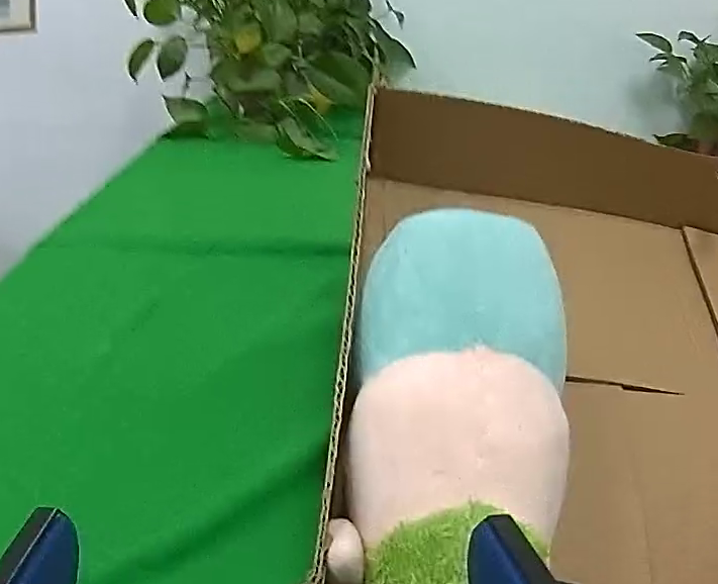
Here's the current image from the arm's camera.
Input: The point at (x=661, y=132) and the plush toy at pixel (x=459, y=398): distance? Give it in cm.
Output: approximately 114.6 centimetres
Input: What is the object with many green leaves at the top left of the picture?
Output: It is a leafy plant.
Input: If I'm looking through this camera, how far away is the point at (x=286, y=160)? Give it in cm.
Output: approximately 75.5 centimetres
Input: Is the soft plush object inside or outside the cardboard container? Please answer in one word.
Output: Inside
Input: How far back from the lens is the plush toy at pixel (x=459, y=398)? Give it in cm.
Output: approximately 20.4 centimetres
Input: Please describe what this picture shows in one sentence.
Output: A soft plush object in blue, pale pink and green lies in an open cardboard box beside a green-covered surface, with leafy plants in the background and two dark gripper tips at the bottom edge.
